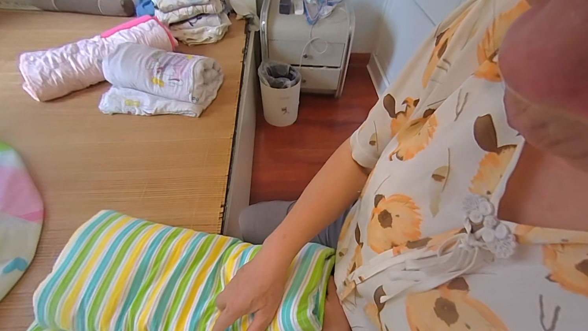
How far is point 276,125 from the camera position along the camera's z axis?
57.44 inches

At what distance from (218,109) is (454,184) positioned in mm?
827

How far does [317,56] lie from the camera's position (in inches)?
55.85

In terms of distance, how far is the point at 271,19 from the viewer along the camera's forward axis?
132.4cm

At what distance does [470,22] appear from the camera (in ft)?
0.772

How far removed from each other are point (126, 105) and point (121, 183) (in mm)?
328

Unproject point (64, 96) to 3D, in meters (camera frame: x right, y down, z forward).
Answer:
(-0.832, -0.250, 0.947)

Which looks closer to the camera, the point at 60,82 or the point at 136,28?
the point at 60,82

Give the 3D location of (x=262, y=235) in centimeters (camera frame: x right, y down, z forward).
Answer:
(-6.8, 15.0, 56.6)

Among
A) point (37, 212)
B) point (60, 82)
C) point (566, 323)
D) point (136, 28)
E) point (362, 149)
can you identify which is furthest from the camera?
point (136, 28)

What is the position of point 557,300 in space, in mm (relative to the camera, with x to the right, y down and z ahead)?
(149, 76, 147)

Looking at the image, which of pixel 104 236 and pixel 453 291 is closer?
pixel 453 291

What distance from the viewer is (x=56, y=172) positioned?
729mm

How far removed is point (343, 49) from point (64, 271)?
141.0 centimetres

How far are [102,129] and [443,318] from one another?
3.303 ft

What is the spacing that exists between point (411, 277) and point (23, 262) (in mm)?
772

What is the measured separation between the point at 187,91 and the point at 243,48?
485mm

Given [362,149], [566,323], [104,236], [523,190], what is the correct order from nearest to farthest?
[566,323] < [523,190] < [362,149] < [104,236]

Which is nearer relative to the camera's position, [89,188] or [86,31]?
[89,188]

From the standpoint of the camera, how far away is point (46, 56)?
3.051 feet

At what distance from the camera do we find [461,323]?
189mm

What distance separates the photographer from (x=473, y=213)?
0.206 metres

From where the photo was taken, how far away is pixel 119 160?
0.770 metres
